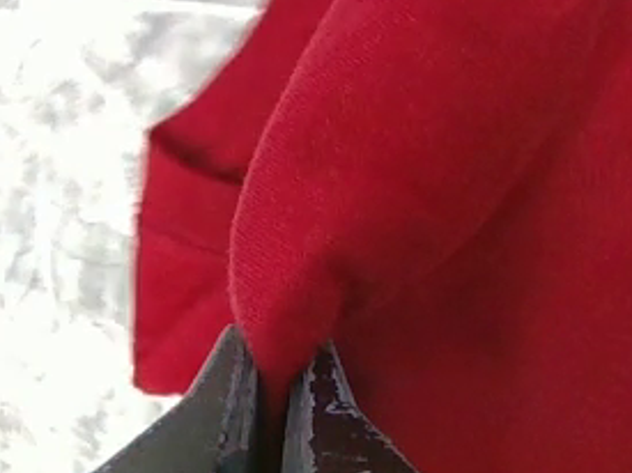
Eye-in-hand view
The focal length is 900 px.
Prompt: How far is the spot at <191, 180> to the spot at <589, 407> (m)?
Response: 0.124 metres

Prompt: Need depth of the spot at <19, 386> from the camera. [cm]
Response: 27.5 centimetres

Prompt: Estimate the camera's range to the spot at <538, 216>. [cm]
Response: 21.0 centimetres

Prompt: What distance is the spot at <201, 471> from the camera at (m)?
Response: 0.087 metres

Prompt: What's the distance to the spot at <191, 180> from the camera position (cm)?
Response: 25.7 centimetres

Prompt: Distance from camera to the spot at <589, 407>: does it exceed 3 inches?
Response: yes

